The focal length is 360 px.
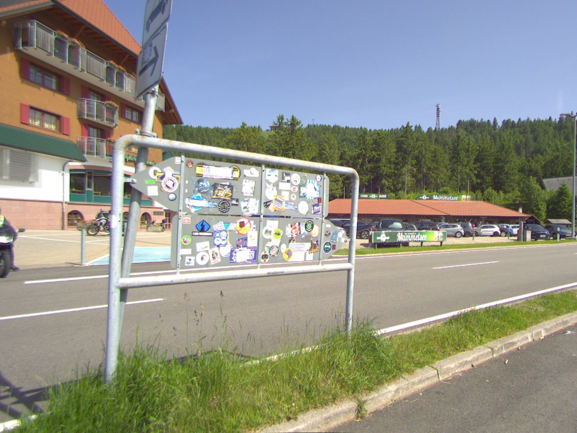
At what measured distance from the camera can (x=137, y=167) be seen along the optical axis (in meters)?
2.15

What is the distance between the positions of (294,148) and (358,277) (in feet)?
202

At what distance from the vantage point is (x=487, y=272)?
30.3 ft

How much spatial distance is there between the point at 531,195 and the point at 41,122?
79.5 meters

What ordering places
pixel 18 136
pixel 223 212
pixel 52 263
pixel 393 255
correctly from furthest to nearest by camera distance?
pixel 18 136, pixel 393 255, pixel 52 263, pixel 223 212

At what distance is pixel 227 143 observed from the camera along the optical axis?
216 ft

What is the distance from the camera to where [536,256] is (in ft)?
45.9

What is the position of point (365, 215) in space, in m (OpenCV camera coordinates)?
(14.74, -0.20, 67.24)

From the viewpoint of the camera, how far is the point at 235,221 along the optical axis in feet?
8.22

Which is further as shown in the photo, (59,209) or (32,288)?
(59,209)

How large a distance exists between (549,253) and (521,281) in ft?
31.5

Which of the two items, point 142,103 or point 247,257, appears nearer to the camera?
point 142,103

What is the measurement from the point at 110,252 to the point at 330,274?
290 inches

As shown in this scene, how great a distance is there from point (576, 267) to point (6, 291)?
49.1 feet

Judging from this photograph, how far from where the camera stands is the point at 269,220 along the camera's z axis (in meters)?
2.64

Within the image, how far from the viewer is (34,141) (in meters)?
24.1

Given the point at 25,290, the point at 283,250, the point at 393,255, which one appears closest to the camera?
the point at 283,250

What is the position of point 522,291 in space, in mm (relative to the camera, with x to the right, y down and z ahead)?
(4820, 1473, 6961)

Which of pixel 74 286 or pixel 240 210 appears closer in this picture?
pixel 240 210

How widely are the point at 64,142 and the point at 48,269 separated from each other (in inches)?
804

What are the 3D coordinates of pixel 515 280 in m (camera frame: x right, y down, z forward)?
(5.54, 1.49, 8.27)

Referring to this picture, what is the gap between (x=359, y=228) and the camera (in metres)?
30.1

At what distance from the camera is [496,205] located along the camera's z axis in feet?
213
